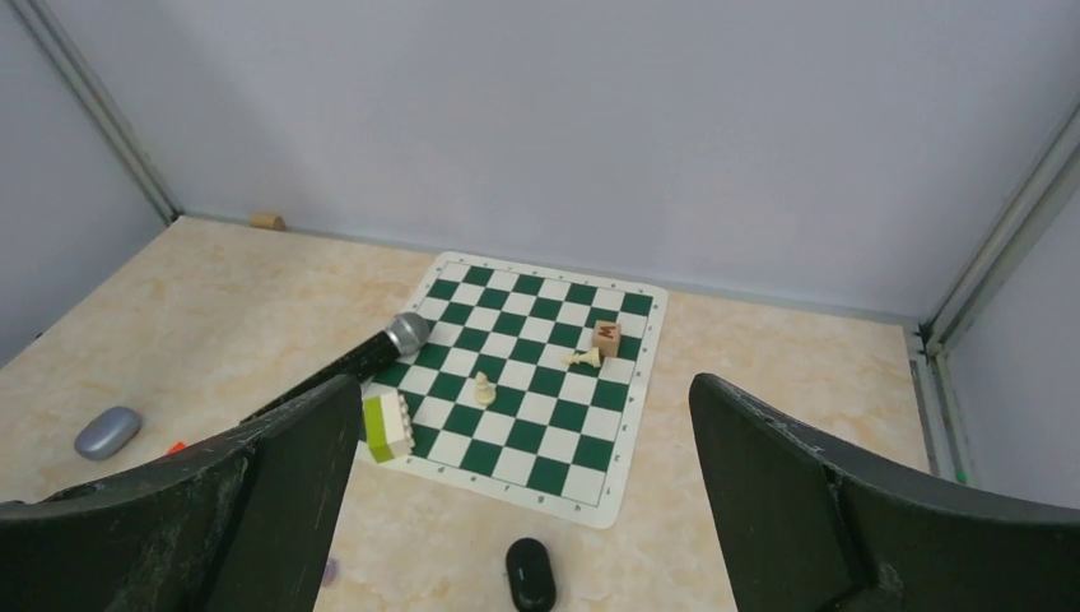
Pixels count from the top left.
Could a parallel gripper set to 0.5 meters close around the chessboard at pixel (538,449)? Yes
How far away from the viewer does the chessboard at pixel (538,449) sit, in metres? Tell me briefly. The camera is 0.584 meters from the chessboard at pixel (538,449).
